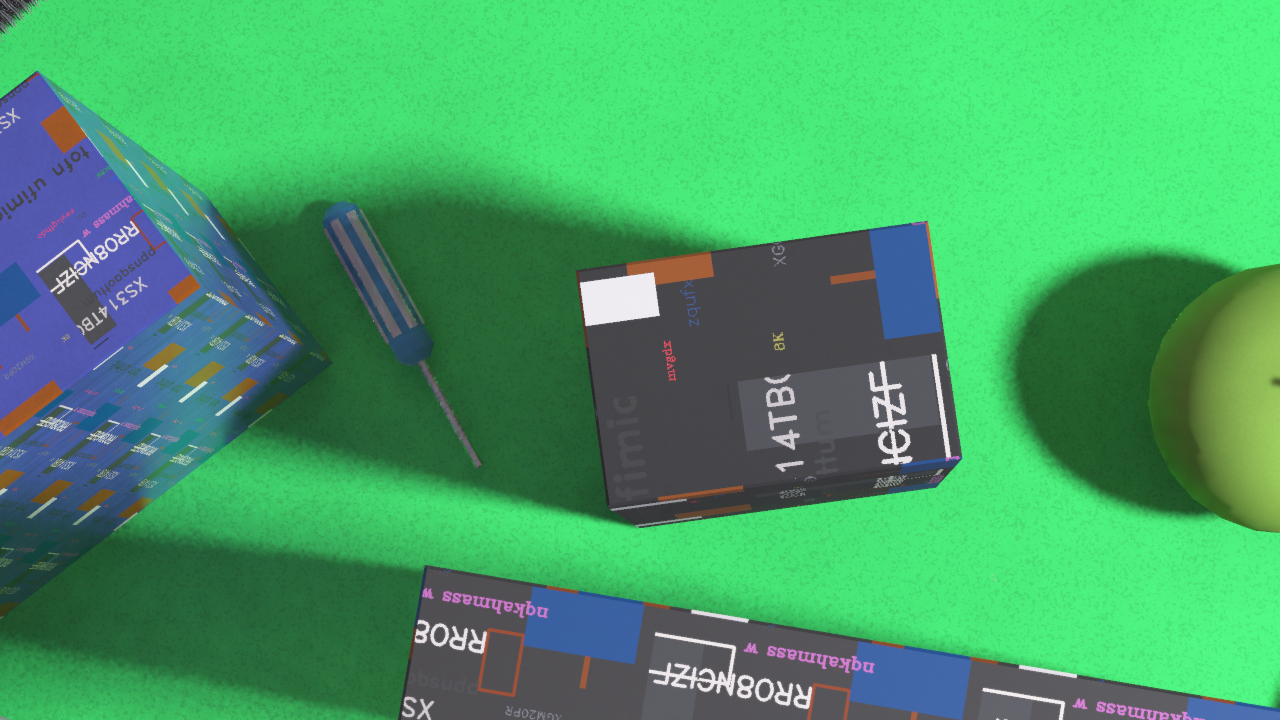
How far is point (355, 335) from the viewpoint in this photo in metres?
0.982

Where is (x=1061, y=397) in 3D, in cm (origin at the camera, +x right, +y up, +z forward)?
(13.4, -1.2, 96.8)

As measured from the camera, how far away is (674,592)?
0.969 meters

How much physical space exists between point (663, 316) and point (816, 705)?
161 millimetres

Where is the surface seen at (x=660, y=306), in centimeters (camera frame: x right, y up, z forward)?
(0.5, 1.4, 81.3)

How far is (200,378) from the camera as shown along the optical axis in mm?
862

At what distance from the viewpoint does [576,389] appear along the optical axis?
97.6 centimetres

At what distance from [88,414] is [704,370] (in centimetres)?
16.4

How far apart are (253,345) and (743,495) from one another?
148mm

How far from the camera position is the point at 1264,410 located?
0.890m

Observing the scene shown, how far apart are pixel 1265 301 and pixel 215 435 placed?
12.79 inches

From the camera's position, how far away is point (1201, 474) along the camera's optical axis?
90.8 centimetres

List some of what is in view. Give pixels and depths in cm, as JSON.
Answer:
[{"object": "screwdriver", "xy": [387, 301], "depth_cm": 96.9}]

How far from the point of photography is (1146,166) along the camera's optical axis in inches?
38.30

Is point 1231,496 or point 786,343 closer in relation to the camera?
point 786,343

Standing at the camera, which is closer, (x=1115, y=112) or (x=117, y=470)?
(x=117, y=470)

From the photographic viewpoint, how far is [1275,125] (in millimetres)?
972
